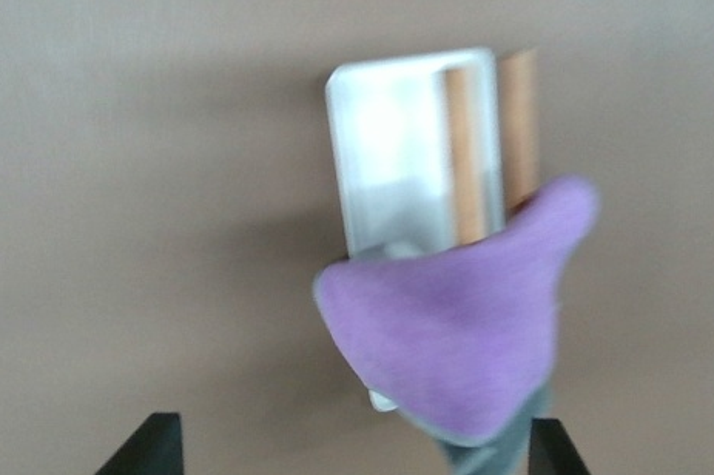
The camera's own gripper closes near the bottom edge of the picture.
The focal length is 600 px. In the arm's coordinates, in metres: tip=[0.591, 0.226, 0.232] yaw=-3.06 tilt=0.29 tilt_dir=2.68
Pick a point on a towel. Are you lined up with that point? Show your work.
Towel: pixel (454, 330)
Spot straight below the gripper: (290, 243)
Offset right in the image: about 0.069 m
Offset up in the image: about -0.020 m
Image right, in the arm's axes = (cos(yaw), sin(yaw)) = (cos(-3.06), sin(-3.06)) = (-0.997, -0.082)
Image up, in the arm's axes = (-sin(yaw), cos(yaw)) = (0.082, -0.997)
Move = offset right * image right + offset up * image up = 0.069 * (-0.997, -0.082) + (-0.020) * (0.082, -0.997) = (-0.070, 0.014) m
New position = tip + move = (0.591, 0.226) + (-0.070, 0.014) = (0.521, 0.240) m
Distance to move = sqrt((-0.070)^2 + 0.014^2) = 0.071 m
Lined up (within 0.02 m)? 0.071 >= 0.02, so no
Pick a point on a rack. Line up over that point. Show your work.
Rack: pixel (392, 145)
Spot straight below the gripper: (290, 243)
Offset right in the image: about 0.067 m
Offset up in the image: about 0.060 m
Image right, in the arm's axes = (cos(yaw), sin(yaw)) = (cos(-3.06), sin(-3.06)) = (-0.997, -0.082)
Image up, in the arm's axes = (-sin(yaw), cos(yaw)) = (0.082, -0.997)
Move = offset right * image right + offset up * image up = 0.067 * (-0.997, -0.082) + 0.060 * (0.082, -0.997) = (-0.062, -0.065) m
New position = tip + move = (0.591, 0.226) + (-0.062, -0.065) = (0.529, 0.161) m
Distance to move = sqrt((-0.062)^2 + (-0.065)^2) = 0.090 m
Lined up before the move (within 0.02 m)? 0.090 >= 0.02, so no
